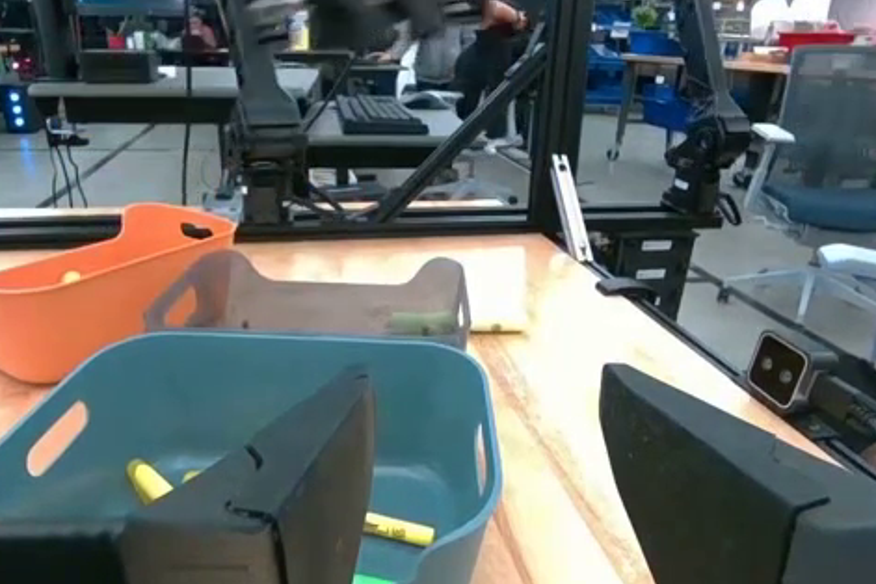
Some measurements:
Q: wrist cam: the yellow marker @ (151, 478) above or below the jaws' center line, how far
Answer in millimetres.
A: down by 152 mm
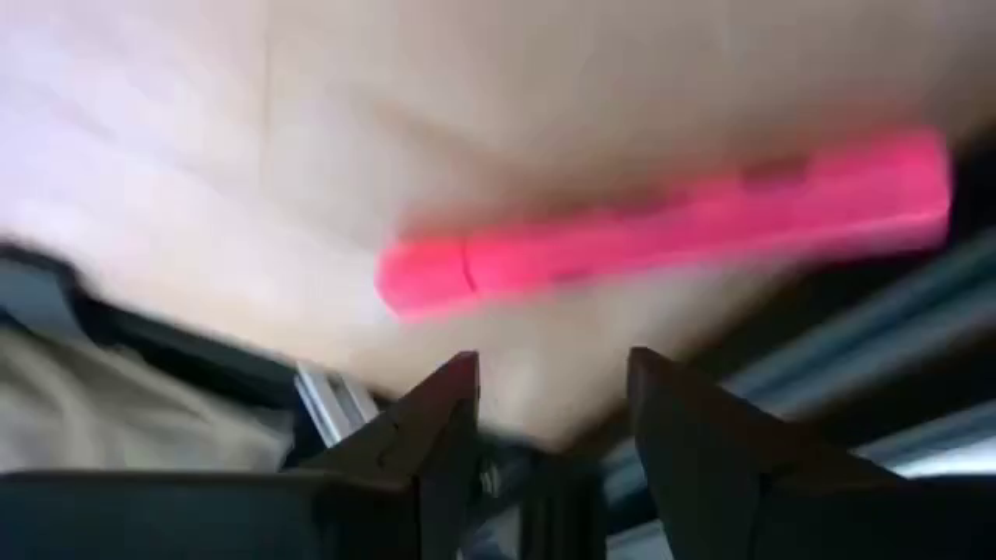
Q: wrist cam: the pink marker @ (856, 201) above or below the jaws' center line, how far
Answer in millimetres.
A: up by 34 mm
